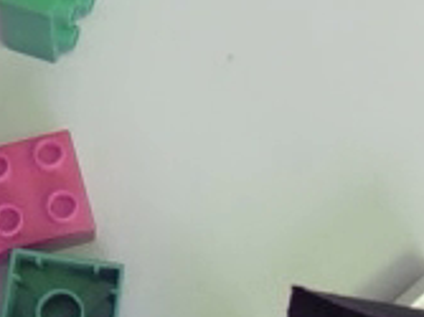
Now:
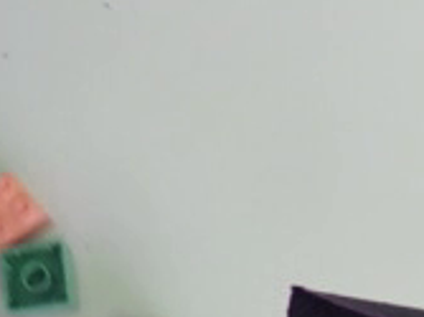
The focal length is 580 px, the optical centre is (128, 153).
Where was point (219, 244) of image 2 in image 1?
out of view
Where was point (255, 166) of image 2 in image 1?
out of view
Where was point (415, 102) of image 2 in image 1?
out of view
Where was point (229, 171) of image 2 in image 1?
out of view
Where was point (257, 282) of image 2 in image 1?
out of view
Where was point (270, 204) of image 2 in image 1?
out of view
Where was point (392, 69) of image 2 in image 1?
out of view
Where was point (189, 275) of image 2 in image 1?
out of view
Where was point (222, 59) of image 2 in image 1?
out of view
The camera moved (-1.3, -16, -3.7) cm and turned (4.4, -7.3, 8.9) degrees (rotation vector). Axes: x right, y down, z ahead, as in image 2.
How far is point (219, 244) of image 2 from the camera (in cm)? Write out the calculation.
In image 1: out of view, so can't triangulate
Estimated depth ≈ 28.1 cm
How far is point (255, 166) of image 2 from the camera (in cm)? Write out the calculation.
In image 1: out of view, so can't triangulate
Estimated depth ≈ 29.5 cm
